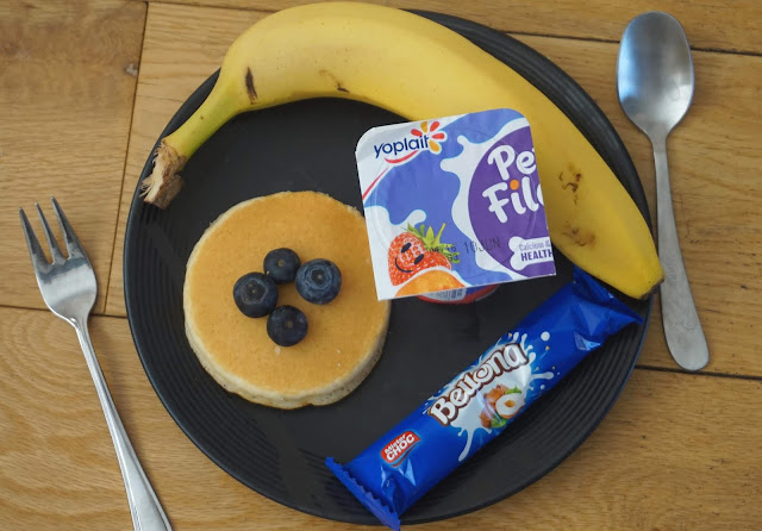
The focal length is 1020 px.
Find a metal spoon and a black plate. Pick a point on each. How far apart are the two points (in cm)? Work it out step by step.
Metal spoon: pixel (656, 116), depth ~ 39.2 cm
Black plate: pixel (413, 320), depth ~ 37.4 cm
Difference in the image plane ~ 12.2 cm
Depth difference = 39.2 - 37.4 = 1.8 cm
Straight-line distance = sqrt(difference in the image plane**2 + depth difference**2) = sqrt(12.2**2 + 1.8**2) = 12.3 cm
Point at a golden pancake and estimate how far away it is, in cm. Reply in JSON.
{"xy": [329, 323], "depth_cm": 36.8}
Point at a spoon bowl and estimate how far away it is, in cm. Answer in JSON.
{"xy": [655, 73], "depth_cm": 39.5}
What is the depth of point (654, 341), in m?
0.379
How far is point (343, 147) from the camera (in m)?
0.386
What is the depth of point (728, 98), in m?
0.398
